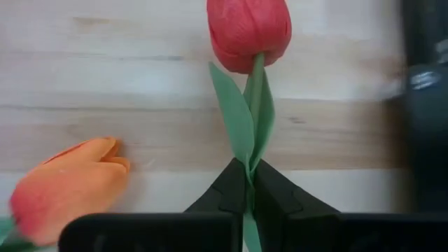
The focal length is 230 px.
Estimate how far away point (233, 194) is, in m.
0.068
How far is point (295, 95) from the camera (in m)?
0.137
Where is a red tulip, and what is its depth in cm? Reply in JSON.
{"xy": [249, 23], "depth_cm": 8.4}
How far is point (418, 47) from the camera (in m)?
0.137
